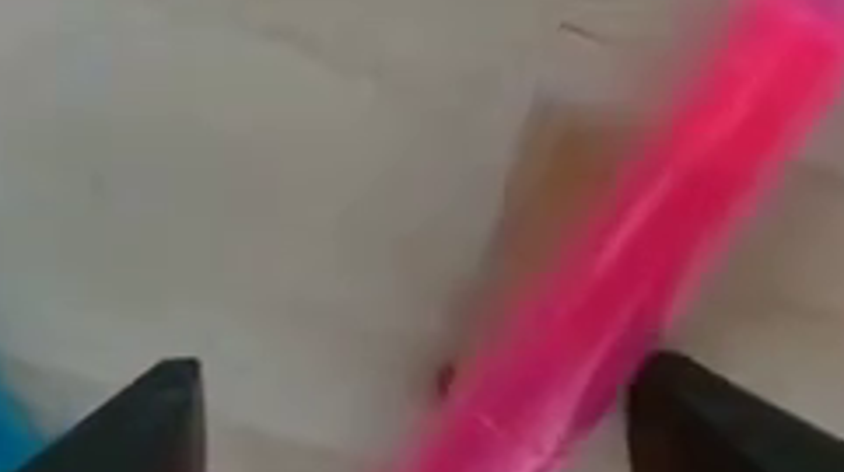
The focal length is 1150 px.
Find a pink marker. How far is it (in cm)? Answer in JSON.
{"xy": [541, 382], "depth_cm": 10.0}
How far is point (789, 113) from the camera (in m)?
0.09
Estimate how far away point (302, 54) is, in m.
0.10
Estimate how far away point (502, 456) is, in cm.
10.3
